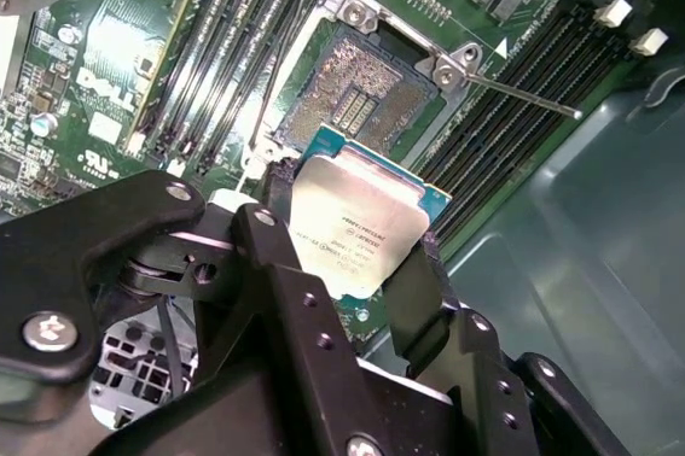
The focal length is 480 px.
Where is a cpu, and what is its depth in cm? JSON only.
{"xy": [365, 214], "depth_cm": 14.3}
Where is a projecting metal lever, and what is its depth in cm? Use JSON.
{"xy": [520, 93], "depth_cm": 16.5}
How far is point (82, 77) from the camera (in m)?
0.211
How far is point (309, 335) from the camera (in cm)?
7.7
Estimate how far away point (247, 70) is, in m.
0.205
